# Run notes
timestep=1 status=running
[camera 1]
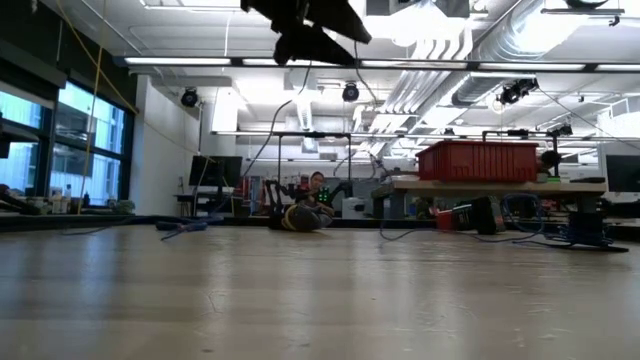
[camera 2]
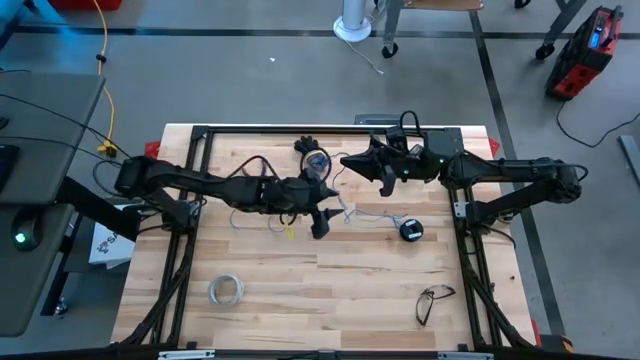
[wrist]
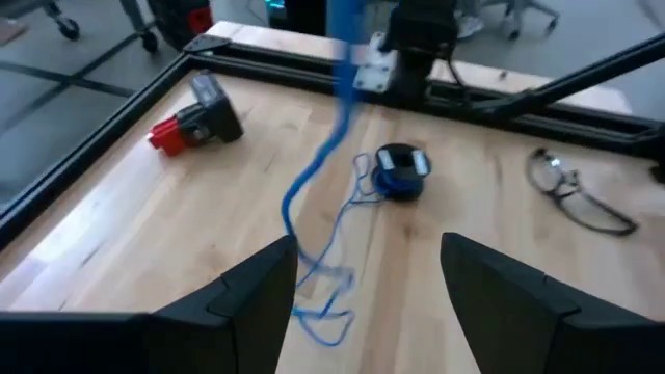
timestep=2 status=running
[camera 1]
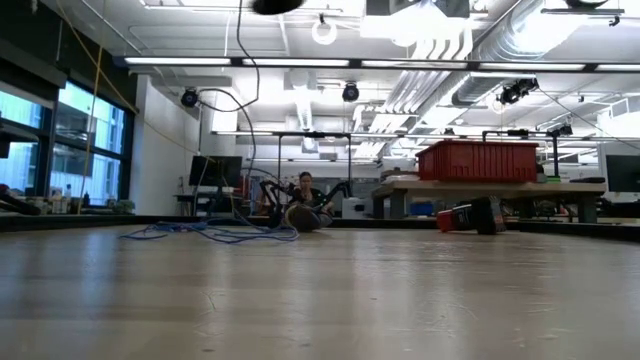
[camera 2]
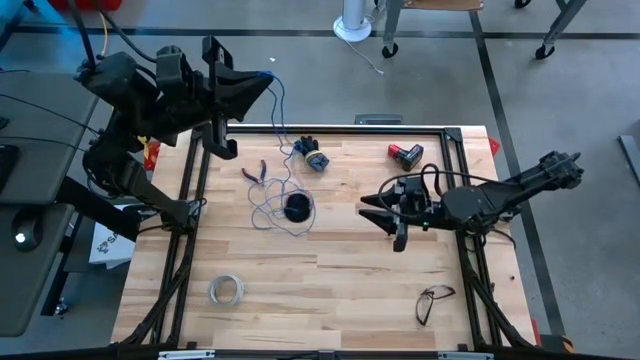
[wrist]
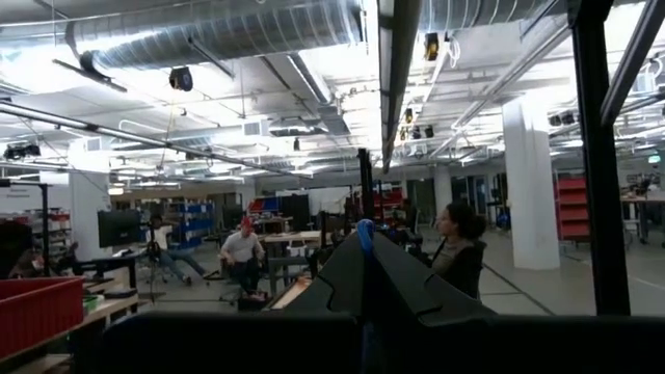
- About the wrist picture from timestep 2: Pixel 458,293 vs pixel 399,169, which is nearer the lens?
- pixel 458,293
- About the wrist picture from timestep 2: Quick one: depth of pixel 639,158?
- 4.938 m
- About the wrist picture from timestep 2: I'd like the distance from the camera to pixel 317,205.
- 5.281 m
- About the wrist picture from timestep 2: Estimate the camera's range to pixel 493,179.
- 5.261 m
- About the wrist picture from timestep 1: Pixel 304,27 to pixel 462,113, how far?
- 1.949 m
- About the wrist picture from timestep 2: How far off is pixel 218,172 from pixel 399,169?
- 2.963 m
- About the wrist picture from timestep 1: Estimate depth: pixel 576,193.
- 0.413 m
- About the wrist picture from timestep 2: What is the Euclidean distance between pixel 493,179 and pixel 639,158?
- 2.087 m
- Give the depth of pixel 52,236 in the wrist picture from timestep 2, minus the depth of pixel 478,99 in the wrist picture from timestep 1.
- 2.958 m
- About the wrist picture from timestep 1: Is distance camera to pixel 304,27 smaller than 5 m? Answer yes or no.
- yes
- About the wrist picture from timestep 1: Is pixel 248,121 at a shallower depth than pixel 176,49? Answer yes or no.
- yes
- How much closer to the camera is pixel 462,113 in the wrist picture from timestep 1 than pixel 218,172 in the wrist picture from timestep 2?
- 5.085 m
